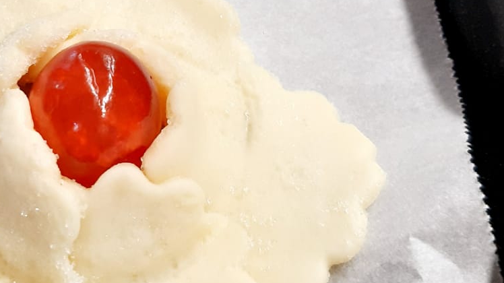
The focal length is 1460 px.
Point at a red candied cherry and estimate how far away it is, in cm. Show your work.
Pixel: (95, 109)
Endpoints: (79, 42), (109, 167)
Span in the image = √((109 − 79)² + (167 − 42)²) = 129 px
True span ≈ 1.9 cm
Depth = focal length × true span ÷ span in the image = 1460 × 1.9 ÷ 129 = 21.5 cm
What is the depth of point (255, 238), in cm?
22.5
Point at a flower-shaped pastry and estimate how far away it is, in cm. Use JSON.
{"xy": [65, 249], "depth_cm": 21.4}
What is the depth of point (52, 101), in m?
0.220
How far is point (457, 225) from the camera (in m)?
0.232
